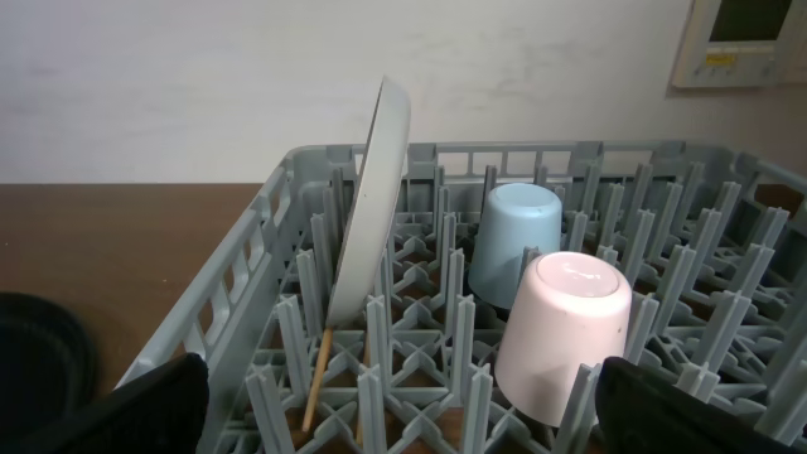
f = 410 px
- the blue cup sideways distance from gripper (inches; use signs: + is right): +3.5
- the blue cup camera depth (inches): 11.8
